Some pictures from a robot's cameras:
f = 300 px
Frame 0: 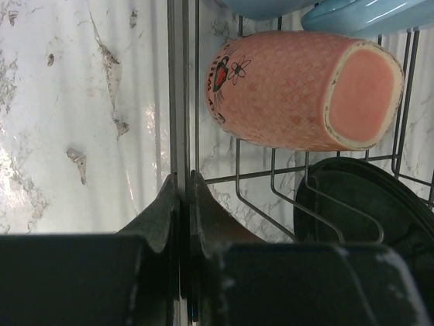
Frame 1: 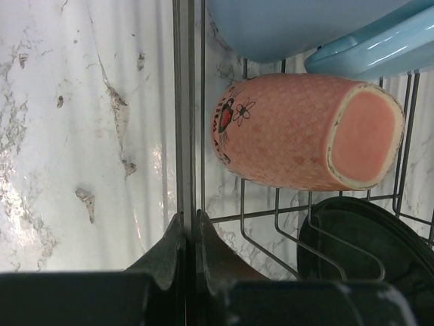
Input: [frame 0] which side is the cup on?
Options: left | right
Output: right
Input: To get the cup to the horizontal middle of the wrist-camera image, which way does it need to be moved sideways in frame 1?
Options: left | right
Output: left
